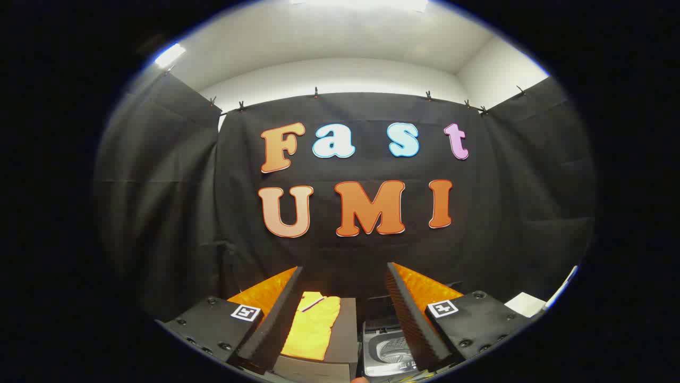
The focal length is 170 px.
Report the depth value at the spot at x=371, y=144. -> The depth is 36.8 in.
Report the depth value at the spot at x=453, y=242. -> The depth is 35.4 in.
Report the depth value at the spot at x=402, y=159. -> The depth is 36.5 in.
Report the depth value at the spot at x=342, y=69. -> The depth is 40.8 in.
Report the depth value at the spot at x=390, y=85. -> The depth is 40.8 in.
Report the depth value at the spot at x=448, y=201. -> The depth is 35.9 in.
